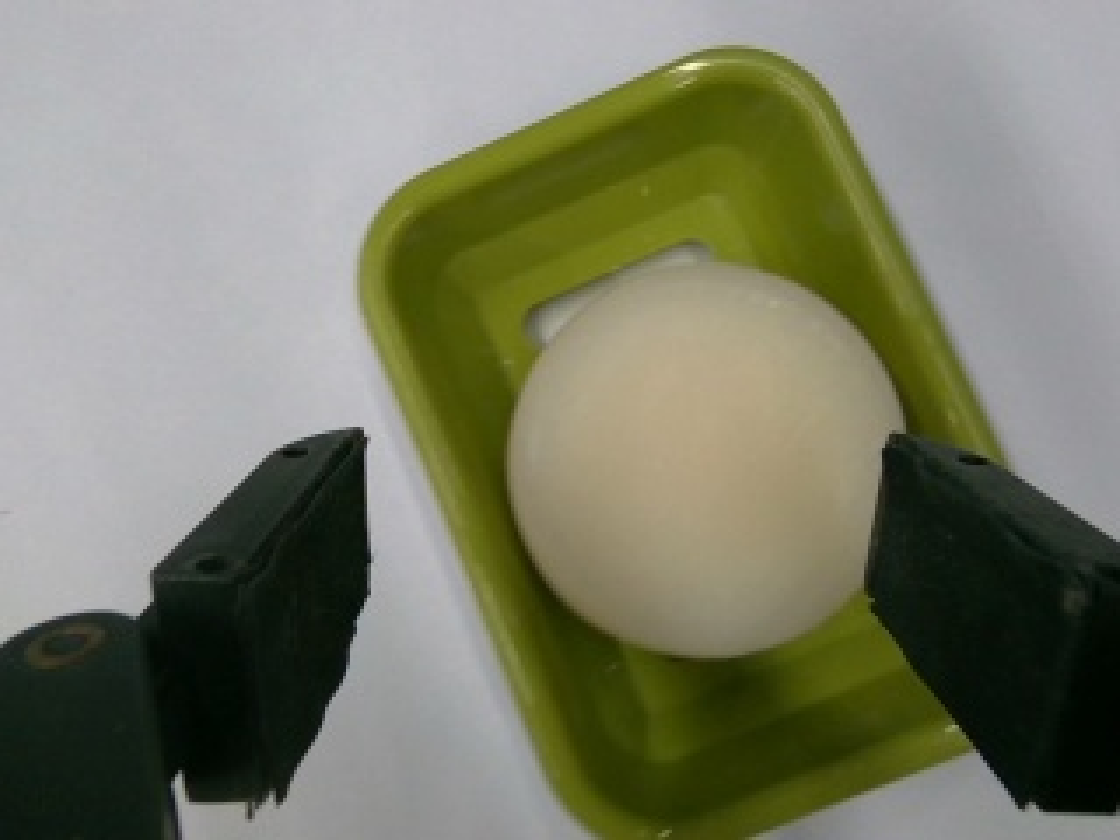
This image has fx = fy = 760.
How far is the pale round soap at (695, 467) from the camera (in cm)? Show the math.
Actual span: about 6.7 cm
Opposite edges: (648, 650), (748, 268)
Span in the image = sqrt((748 - 648)^2 + (650 - 268)^2) = 395 px
Depth = focal length * actual span / span in the image = 760 * 6.7 / 395 = 12.9 cm
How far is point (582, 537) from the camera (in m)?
0.128
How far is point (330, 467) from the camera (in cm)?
8.5
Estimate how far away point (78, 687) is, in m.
0.059
